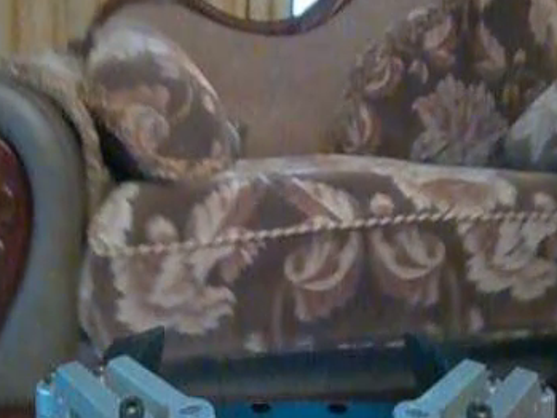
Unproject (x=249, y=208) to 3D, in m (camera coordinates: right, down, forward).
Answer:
(-0.050, -0.002, 0.893)

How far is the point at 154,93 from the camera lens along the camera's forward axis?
96.3 centimetres

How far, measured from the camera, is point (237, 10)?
2.292 m

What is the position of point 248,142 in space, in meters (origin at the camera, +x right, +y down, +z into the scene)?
(-0.096, -0.157, 1.622)

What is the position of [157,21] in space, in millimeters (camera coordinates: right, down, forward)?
(-400, -463, 1675)

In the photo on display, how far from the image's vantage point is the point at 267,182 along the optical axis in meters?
0.943

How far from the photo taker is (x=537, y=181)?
41.19 inches

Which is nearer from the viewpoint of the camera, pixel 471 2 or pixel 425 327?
pixel 425 327

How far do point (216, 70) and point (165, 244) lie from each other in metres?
0.918

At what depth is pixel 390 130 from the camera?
151.5 cm

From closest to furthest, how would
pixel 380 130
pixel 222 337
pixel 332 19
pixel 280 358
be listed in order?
pixel 222 337 < pixel 280 358 < pixel 380 130 < pixel 332 19

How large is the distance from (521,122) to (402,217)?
0.774 m

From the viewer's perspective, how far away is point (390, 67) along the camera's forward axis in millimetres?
1555

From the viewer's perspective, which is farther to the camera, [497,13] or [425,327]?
[497,13]

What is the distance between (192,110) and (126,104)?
0.125 metres

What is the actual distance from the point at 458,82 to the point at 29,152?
1218mm

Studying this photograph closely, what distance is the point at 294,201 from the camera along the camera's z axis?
0.913m

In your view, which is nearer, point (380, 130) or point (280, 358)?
point (280, 358)

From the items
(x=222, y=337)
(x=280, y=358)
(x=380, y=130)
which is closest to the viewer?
(x=222, y=337)

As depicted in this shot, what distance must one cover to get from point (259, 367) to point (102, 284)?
319 mm

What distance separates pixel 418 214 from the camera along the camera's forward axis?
0.934m

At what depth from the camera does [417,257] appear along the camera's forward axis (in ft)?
3.028

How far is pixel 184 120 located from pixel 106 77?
156 mm
